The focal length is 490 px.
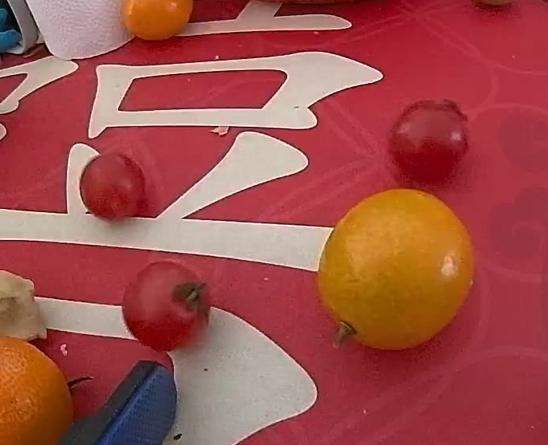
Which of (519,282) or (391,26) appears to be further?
(391,26)

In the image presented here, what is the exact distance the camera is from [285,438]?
0.347 ft

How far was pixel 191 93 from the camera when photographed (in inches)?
7.39

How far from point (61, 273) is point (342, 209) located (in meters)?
0.09

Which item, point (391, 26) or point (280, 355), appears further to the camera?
point (391, 26)

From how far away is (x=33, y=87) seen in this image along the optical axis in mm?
220

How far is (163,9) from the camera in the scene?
0.20 metres

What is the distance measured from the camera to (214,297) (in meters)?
0.13

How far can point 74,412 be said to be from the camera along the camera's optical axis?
11.8cm

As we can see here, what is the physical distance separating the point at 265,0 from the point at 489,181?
0.476 ft

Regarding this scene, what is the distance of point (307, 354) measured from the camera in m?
0.12

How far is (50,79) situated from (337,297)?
0.20 meters

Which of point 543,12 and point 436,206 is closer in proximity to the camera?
point 436,206

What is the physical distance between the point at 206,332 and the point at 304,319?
2.6cm

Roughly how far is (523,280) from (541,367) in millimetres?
25

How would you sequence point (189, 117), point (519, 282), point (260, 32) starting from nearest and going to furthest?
point (519, 282)
point (189, 117)
point (260, 32)

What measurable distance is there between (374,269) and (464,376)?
3.9cm

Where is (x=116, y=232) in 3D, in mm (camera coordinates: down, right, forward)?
(3, -51, 152)

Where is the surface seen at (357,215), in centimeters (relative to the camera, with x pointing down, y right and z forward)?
(-0.1, 1.7, 10.0)

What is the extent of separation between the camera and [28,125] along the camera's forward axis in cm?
20.0

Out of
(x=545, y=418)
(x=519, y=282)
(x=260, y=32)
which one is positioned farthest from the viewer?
(x=260, y=32)

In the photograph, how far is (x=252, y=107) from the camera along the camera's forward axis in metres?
0.18

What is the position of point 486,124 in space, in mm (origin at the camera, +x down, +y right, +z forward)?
(-34, 71, 152)
